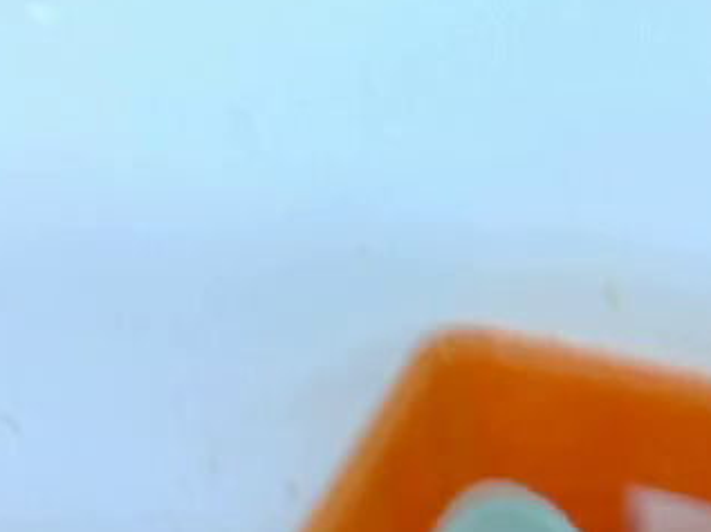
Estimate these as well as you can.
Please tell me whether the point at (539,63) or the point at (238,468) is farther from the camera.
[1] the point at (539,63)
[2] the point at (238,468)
2

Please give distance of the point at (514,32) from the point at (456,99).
0.020 metres

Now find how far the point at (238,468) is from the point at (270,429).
0.020 metres

